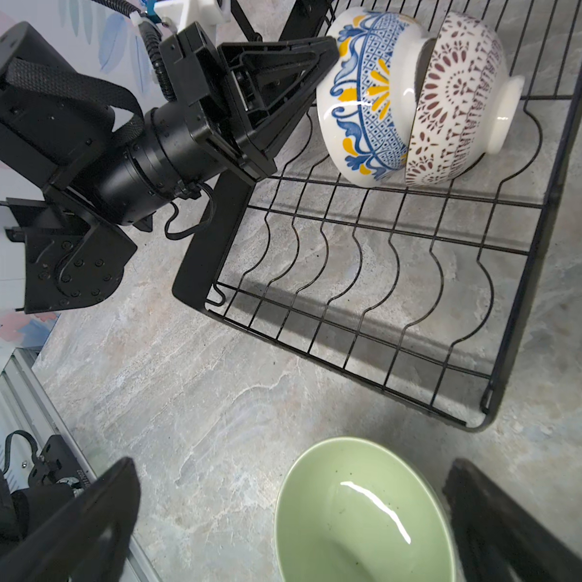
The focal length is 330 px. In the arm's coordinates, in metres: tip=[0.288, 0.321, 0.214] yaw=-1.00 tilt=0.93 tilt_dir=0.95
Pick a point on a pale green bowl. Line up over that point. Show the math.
Pale green bowl: pixel (355, 519)
Going straight down, the gripper lands at: (406, 448)
Error right in the image ~ -0.045 m
Error up in the image ~ -0.050 m
Image right, in the arm's axes = (cos(yaw), sin(yaw)) = (cos(-1.00), sin(-1.00)) = (0.540, -0.841)
Image up, in the arm's axes = (-sin(yaw), cos(yaw)) = (0.841, 0.540)
Move = error right * image right + error up * image up = -0.045 * (0.540, -0.841) + (-0.050) * (0.841, 0.540) = (-0.066, 0.011) m
Target = tip + move = (0.288, 0.321) + (-0.066, 0.011) = (0.222, 0.332) m
Distance to move = sqrt((-0.066)**2 + 0.011**2) = 0.067 m
Lined up to begin with (within 0.02 m)? 0.067 >= 0.02, so no
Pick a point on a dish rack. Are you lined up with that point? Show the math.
Dish rack: pixel (204, 247)
Going straight down, the gripper lands at: (406, 448)
Error right in the image ~ -0.191 m
Error up in the image ~ 0.189 m
Image right, in the arm's axes = (cos(yaw), sin(yaw)) = (cos(-1.00), sin(-1.00)) = (0.540, -0.841)
Image up, in the arm's axes = (-sin(yaw), cos(yaw)) = (0.841, 0.540)
Move = error right * image right + error up * image up = -0.191 * (0.540, -0.841) + 0.189 * (0.841, 0.540) = (0.056, 0.263) m
Target = tip + move = (0.288, 0.321) + (0.056, 0.263) = (0.344, 0.584) m
Distance to move = sqrt(0.056**2 + 0.263**2) = 0.269 m
Lined up (within 0.02 m)? 0.269 >= 0.02, so no
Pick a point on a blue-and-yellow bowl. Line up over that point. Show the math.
Blue-and-yellow bowl: pixel (364, 101)
Going straight down, the gripper lands at: (406, 448)
Error right in the image ~ 0.014 m (measured parallel to the ground, though from here the point appears left of the landing spot)
Error up in the image ~ 0.209 m
Image right, in the arm's axes = (cos(yaw), sin(yaw)) = (cos(-1.00), sin(-1.00)) = (0.540, -0.841)
Image up, in the arm's axes = (-sin(yaw), cos(yaw)) = (0.841, 0.540)
Move = error right * image right + error up * image up = 0.014 * (0.540, -0.841) + 0.209 * (0.841, 0.540) = (0.183, 0.101) m
Target = tip + move = (0.288, 0.321) + (0.183, 0.101) = (0.471, 0.422) m
Distance to move = sqrt(0.183**2 + 0.101**2) = 0.209 m
Lined up to begin with (within 0.02 m)? 0.209 >= 0.02, so no
